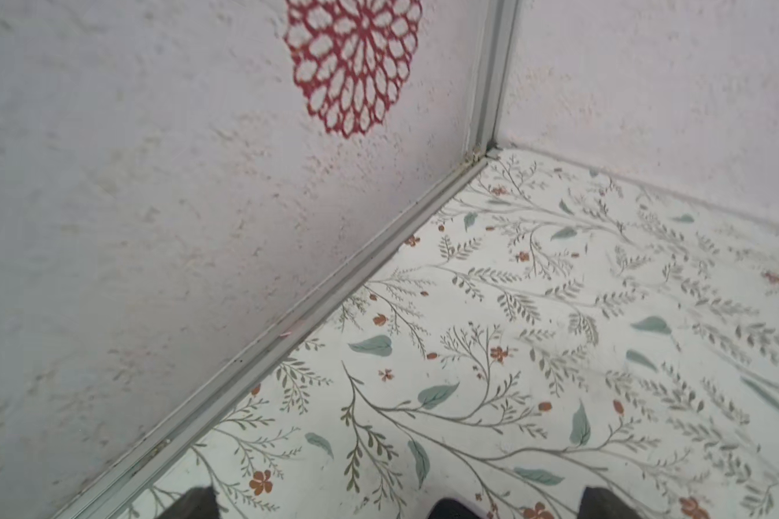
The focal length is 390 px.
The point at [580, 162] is 0 cm above the tabletop.
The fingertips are 14 cm off the tabletop.
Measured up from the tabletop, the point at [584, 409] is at 0 cm.
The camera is 25 cm above the tabletop.
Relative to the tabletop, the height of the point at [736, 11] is 17 cm.
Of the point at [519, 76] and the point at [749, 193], the point at [749, 193] is lower.
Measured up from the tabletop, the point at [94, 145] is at 15 cm.
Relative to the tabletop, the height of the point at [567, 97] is 6 cm.
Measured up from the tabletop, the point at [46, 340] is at 6 cm.
